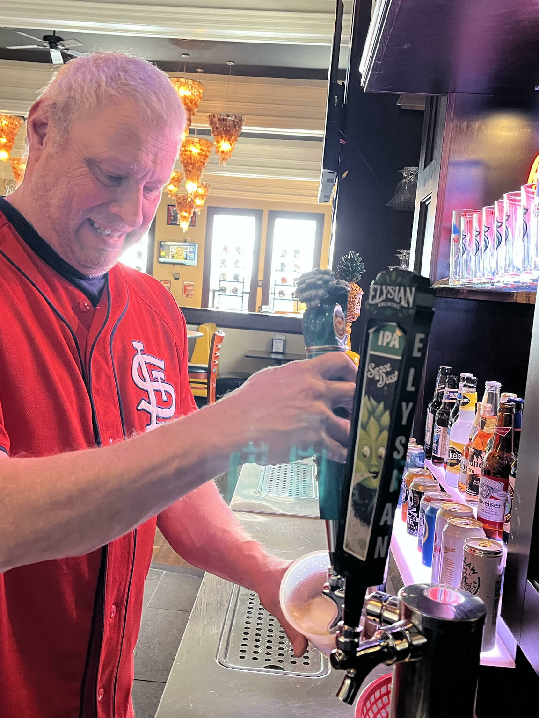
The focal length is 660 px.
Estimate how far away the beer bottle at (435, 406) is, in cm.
213.9
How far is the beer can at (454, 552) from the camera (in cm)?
121.5
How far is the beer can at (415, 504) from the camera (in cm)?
162.5
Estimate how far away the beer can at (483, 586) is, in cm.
111.3
